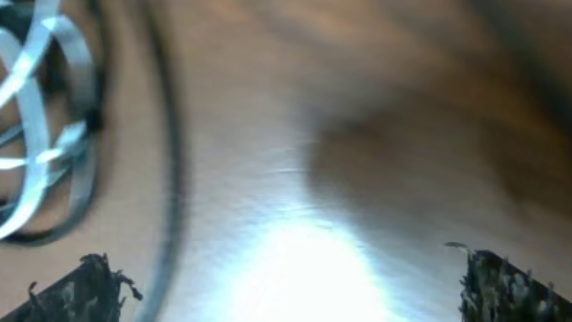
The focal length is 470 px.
depth of point <558, 83>: 11.4cm.
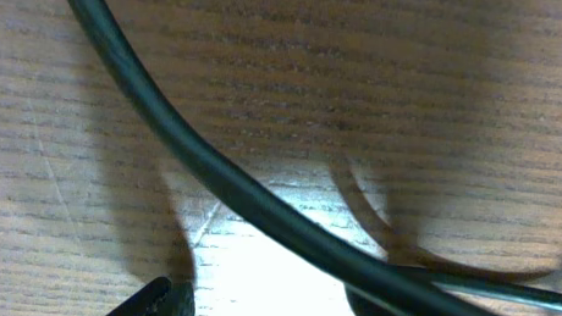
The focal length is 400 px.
depth of point <424, 255>: 9.8cm.
